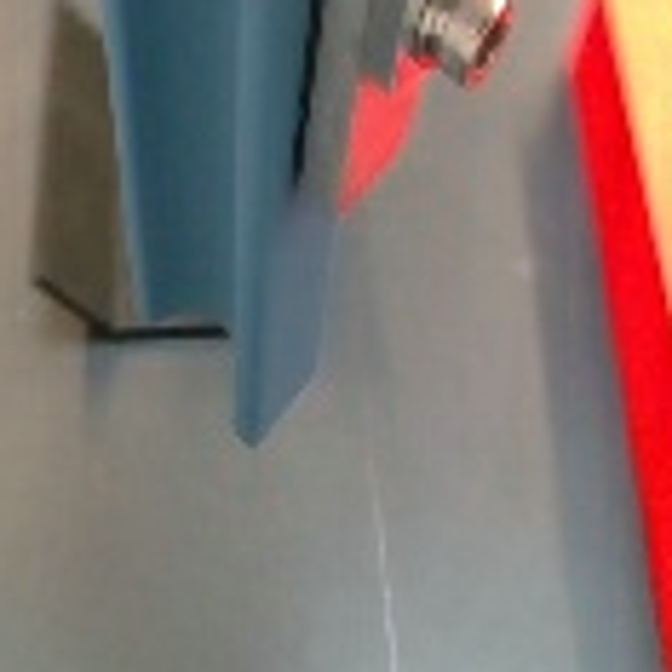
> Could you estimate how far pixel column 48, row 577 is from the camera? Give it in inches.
about 12.9in
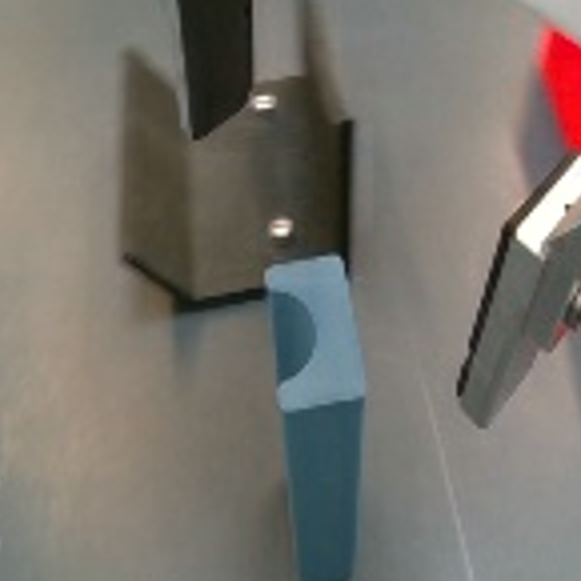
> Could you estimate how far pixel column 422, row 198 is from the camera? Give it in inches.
about 13.4in
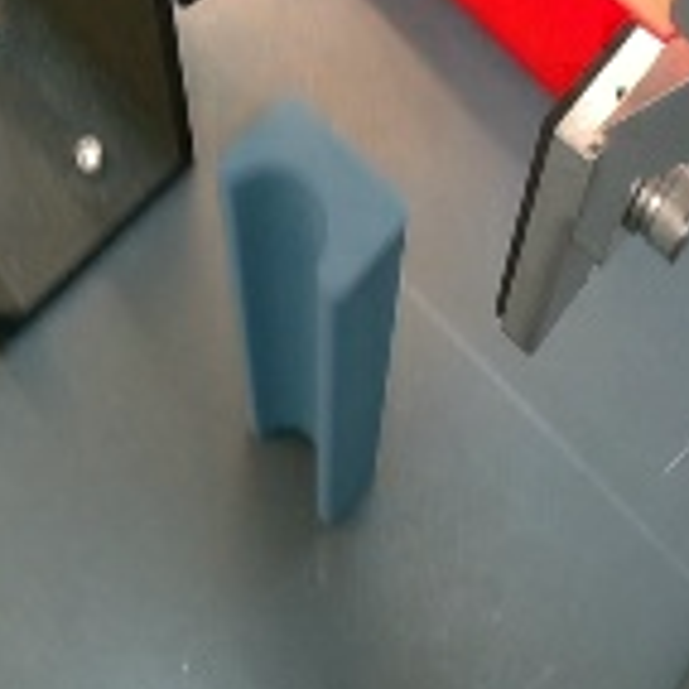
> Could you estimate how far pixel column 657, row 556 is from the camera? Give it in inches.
about 9.3in
